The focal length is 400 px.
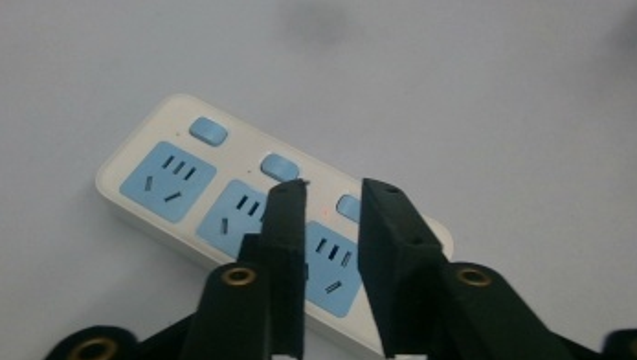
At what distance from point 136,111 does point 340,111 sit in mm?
127

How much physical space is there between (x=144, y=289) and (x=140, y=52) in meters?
0.157

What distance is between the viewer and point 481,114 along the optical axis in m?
0.276

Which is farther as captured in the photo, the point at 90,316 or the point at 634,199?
the point at 634,199

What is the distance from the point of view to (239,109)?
0.249 metres

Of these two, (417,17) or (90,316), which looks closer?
(90,316)

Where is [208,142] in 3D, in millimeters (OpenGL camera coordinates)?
(-56, 19, -200)

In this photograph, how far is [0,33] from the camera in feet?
0.816

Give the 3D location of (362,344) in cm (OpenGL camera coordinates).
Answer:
(1.8, -6.9, -16.6)

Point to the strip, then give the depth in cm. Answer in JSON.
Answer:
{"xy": [156, 177], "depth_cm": 18.6}

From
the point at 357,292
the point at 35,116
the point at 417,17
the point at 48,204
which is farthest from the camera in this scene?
the point at 417,17

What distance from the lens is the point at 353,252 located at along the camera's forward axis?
0.605ft

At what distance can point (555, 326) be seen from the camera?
214 millimetres

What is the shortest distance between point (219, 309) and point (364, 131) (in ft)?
0.668

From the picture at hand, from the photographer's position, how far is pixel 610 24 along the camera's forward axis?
34.1cm

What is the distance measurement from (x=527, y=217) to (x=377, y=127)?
0.105 meters

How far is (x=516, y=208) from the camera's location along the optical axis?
24.5 cm

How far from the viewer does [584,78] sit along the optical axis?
1.009ft
